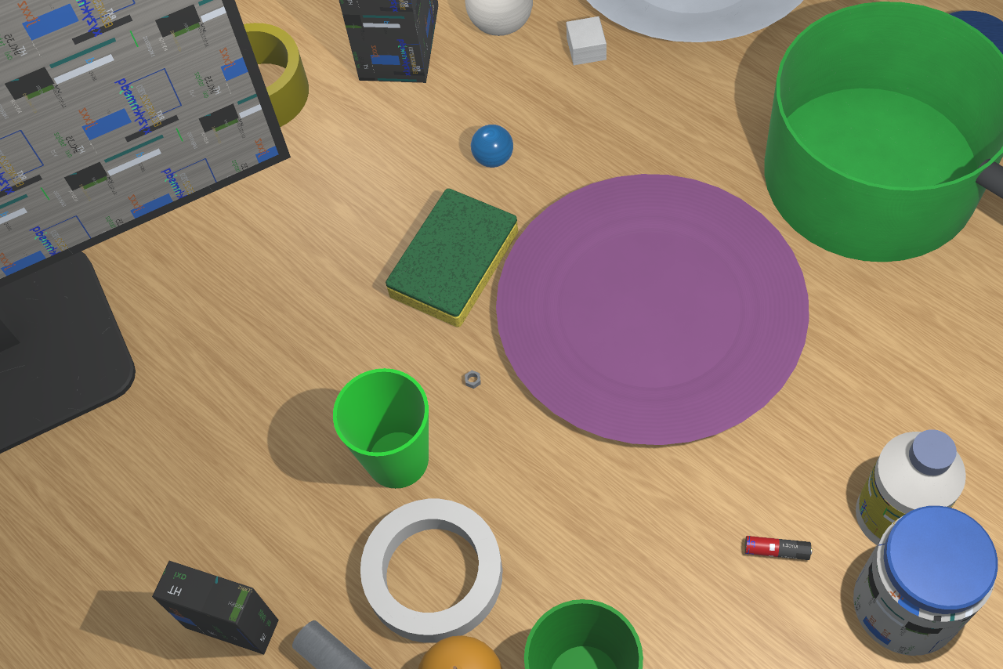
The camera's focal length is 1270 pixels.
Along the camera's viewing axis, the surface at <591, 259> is 44.9 inches out.
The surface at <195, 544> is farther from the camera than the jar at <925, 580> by 6.9 inches.
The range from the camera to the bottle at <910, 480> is 36.0 inches.
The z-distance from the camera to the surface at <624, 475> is 41.2 inches.
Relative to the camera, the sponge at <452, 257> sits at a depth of 44.3 inches.
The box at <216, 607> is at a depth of 36.4 inches.
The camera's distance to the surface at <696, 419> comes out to 41.4 inches.
